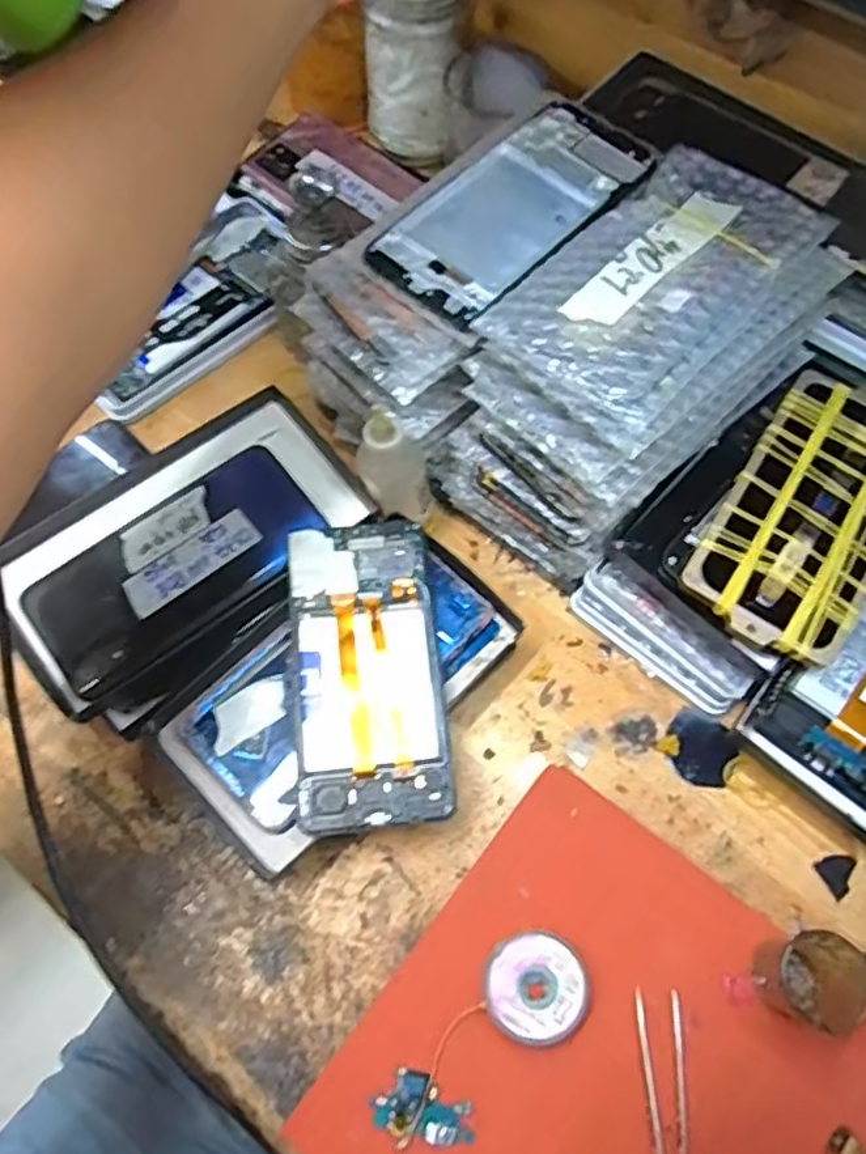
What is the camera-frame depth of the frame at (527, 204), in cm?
38.8
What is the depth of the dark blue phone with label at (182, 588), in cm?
41.0
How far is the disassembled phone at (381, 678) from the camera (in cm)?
37.7
